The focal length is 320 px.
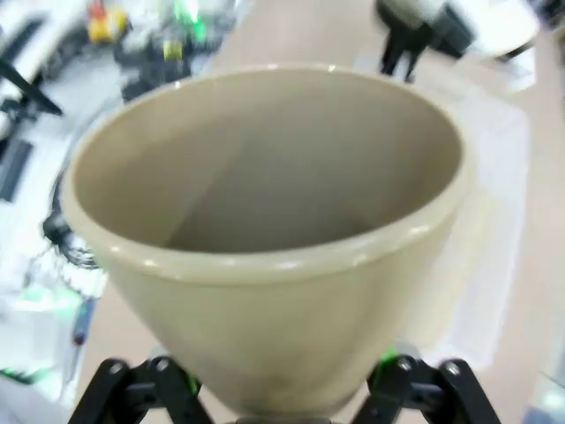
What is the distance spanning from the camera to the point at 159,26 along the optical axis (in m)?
0.557

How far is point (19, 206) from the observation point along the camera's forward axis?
52.8 centimetres

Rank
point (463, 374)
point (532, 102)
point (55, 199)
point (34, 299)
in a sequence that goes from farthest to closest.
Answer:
point (55, 199) > point (34, 299) > point (532, 102) > point (463, 374)

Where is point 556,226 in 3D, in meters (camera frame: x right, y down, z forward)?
(0.395, 0.003, 0.347)

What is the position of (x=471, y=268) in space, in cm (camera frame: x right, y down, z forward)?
(22.6, 5.4, 34.1)

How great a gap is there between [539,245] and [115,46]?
859mm

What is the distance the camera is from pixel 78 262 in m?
0.501

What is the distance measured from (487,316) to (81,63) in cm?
92.7

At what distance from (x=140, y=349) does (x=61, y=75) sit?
0.677 metres

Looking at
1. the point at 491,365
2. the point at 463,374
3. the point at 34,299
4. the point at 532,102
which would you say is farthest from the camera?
the point at 34,299

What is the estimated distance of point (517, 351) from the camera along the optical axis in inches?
12.44

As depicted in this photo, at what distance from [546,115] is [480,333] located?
37.7 cm

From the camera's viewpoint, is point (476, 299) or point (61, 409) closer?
point (476, 299)

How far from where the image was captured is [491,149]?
13.71 inches

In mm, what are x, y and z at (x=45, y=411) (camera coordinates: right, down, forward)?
(-500, 391, 452)

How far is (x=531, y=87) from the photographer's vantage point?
1.305 feet

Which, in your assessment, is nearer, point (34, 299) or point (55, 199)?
point (34, 299)

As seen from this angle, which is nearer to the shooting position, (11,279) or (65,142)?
(11,279)

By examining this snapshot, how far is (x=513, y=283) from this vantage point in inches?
13.18

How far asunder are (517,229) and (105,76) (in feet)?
2.659

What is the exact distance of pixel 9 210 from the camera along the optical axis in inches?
20.77

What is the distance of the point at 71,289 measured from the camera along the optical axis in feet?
1.607

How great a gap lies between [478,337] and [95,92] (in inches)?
31.88
